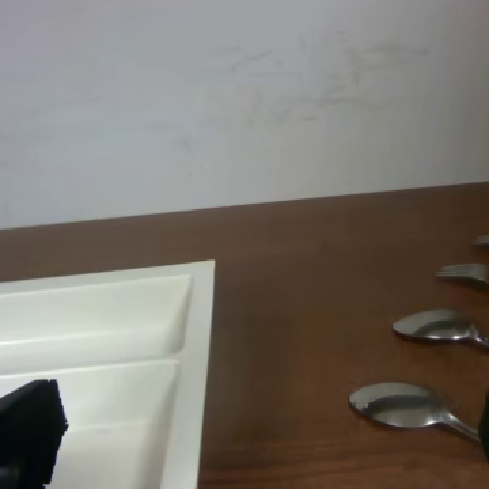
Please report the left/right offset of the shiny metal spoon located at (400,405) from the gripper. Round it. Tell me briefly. Approximately 0.09 meters right.
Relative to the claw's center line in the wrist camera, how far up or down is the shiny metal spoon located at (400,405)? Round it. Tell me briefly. Roughly 0.16 meters down.
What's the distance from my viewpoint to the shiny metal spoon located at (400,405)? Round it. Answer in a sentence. I'd estimate 0.31 meters.
